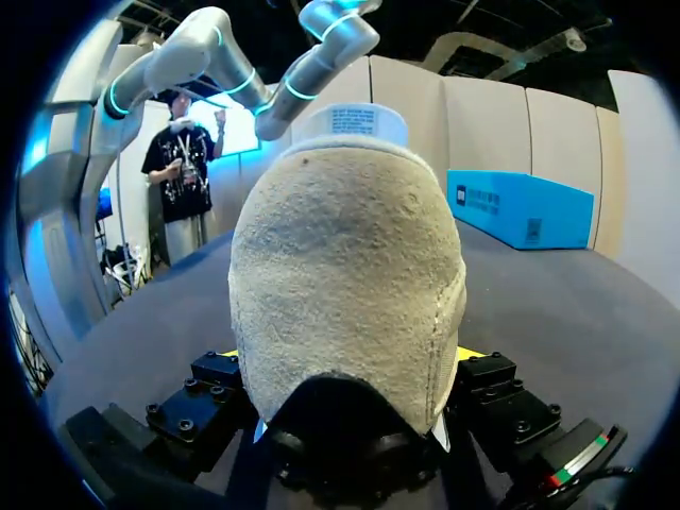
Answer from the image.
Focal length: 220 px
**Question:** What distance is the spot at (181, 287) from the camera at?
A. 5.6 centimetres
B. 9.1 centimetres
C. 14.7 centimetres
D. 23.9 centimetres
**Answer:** D. 23.9 centimetres

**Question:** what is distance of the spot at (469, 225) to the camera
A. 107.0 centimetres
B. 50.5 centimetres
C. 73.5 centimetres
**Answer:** B. 50.5 centimetres

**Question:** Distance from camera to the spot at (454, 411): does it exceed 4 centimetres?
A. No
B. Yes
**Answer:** B. Yes

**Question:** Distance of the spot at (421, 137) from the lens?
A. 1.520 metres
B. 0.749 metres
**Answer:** A. 1.520 metres

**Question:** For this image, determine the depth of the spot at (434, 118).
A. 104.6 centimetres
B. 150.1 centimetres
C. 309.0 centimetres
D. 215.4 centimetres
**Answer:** B. 150.1 centimetres

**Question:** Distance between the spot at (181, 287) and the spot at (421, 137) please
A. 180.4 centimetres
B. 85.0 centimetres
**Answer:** A. 180.4 centimetres

